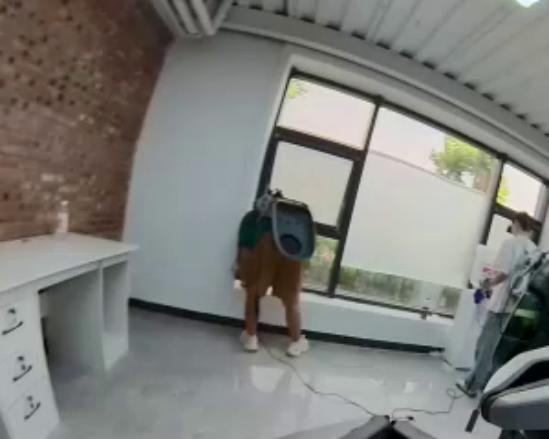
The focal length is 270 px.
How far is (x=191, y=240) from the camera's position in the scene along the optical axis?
2.793 metres

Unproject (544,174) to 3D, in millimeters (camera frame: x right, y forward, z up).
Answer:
(3330, 2506, 830)

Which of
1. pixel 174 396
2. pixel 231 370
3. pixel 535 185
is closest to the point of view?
pixel 174 396

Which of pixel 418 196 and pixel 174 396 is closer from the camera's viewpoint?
pixel 174 396

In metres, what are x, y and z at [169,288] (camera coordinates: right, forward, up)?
(-1.057, 2.810, -0.628)

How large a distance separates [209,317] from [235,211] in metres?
1.059

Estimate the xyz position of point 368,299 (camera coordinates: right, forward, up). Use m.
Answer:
(0.993, 2.813, -0.858)

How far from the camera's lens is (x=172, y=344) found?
2.208 m

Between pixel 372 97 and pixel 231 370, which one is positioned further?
pixel 372 97

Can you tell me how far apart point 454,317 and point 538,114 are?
99.75 inches

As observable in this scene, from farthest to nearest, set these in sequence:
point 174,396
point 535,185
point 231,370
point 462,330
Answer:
point 535,185, point 462,330, point 231,370, point 174,396

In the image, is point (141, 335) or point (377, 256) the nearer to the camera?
point (141, 335)

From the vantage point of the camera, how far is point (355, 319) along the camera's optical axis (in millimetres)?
2629

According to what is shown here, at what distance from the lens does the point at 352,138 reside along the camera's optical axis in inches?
112.91

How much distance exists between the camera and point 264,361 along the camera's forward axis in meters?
2.131

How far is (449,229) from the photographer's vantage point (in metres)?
2.722

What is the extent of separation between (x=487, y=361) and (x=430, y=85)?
8.985ft

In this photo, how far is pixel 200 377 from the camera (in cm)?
179.3

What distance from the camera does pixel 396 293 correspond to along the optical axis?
277.5cm

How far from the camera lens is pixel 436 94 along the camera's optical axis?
8.030ft

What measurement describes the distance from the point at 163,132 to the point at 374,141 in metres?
2.058

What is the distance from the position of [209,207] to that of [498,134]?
10.266ft

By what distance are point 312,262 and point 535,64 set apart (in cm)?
287.3
